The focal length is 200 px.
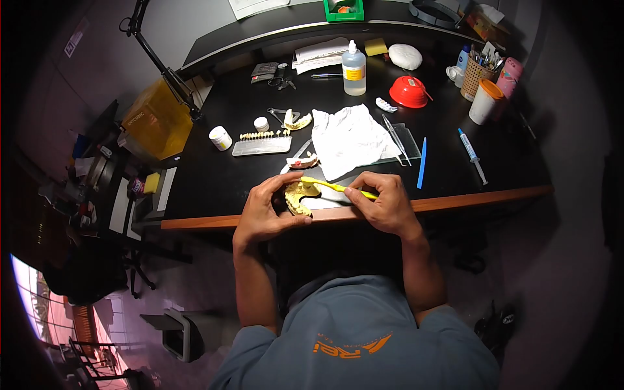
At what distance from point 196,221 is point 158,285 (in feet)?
4.66

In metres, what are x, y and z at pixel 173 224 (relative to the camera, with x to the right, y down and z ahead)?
(-0.345, 0.058, 0.407)

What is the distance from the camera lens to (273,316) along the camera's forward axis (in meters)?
0.38

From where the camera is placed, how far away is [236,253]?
0.33m

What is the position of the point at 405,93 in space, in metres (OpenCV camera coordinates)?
(0.247, -0.287, 0.431)

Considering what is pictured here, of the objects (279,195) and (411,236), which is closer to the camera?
(411,236)

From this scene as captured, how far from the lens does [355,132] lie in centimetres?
41.2

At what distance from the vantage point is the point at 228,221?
39.4 cm

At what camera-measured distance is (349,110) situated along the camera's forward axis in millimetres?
448

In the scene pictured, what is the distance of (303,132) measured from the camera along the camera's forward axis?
449mm

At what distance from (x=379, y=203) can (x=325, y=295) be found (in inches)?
10.11

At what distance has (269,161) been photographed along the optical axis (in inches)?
16.82

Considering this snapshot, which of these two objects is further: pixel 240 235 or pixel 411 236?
pixel 240 235

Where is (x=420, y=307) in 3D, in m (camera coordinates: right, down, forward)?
(0.232, 0.227, 0.339)

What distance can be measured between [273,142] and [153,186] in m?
0.76

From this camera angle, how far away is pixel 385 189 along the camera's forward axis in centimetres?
28.5

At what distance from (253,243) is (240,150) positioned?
242 mm

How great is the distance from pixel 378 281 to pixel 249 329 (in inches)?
12.64

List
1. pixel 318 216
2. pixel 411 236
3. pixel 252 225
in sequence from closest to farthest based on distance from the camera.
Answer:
pixel 411 236 → pixel 252 225 → pixel 318 216

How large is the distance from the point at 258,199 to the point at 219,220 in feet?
0.47

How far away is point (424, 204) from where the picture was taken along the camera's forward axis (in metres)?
0.34

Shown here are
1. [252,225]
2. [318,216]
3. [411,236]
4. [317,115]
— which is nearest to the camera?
[411,236]

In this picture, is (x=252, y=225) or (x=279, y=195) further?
(x=279, y=195)
